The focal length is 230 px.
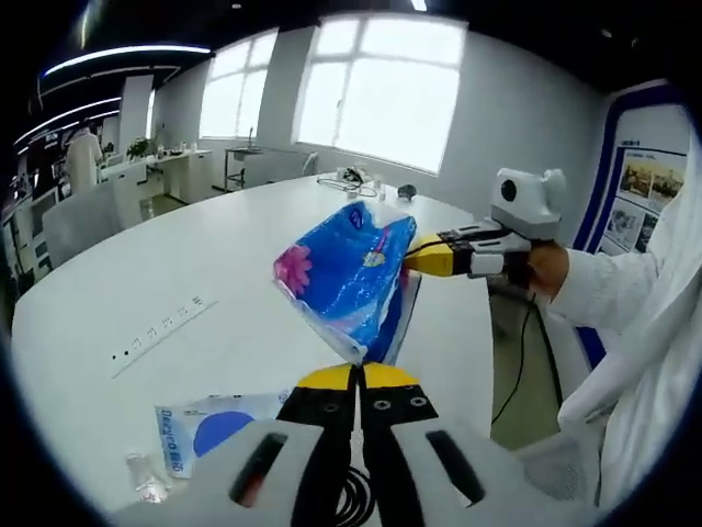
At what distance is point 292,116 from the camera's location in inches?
90.81

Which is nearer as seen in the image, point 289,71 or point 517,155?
point 517,155

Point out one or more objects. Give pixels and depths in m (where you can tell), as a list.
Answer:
- large white round table (221, 275): 0.475 m
- clear water bottle (144, 477)
- white power strip (162, 328)
- flat blue-and-white packet (208, 425): 0.194 m
- coiled black cable (353, 506)

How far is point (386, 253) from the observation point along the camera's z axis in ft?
0.555

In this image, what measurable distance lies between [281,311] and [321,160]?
2.341 metres

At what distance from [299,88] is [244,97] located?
1.161 meters

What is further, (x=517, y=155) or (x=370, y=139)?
(x=370, y=139)

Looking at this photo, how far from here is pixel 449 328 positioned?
1.554ft

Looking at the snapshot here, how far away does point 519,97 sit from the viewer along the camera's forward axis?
4.262 ft

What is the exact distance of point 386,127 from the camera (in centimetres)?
202.6

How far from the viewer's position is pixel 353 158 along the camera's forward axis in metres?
2.260

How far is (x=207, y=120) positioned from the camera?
9.537ft

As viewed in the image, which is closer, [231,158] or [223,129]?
[231,158]

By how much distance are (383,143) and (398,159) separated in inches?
9.22

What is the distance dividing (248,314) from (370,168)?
2.126 meters

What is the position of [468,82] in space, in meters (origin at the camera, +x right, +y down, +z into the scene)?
(1.011, -1.624, 1.451)

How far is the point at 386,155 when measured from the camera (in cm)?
215.2

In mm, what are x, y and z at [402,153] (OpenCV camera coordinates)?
(436, -1067, 2077)
